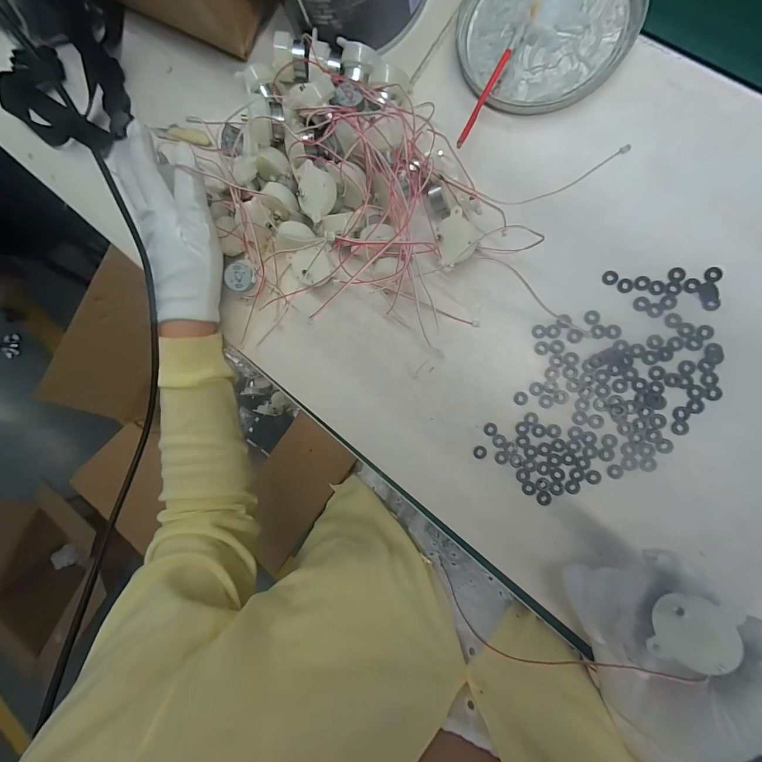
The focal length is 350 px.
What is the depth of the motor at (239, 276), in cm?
30.7
